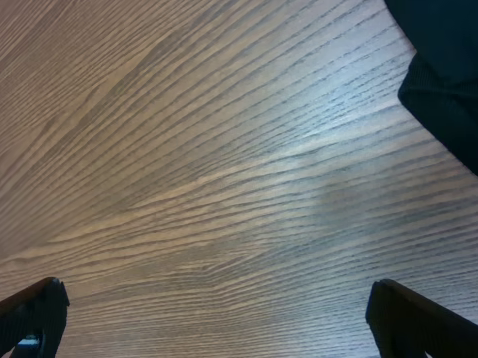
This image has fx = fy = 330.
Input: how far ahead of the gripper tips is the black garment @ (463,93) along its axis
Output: approx. 10.9cm
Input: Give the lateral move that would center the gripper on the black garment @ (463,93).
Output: 13.5cm right
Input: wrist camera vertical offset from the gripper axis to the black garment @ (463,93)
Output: 3.9cm up
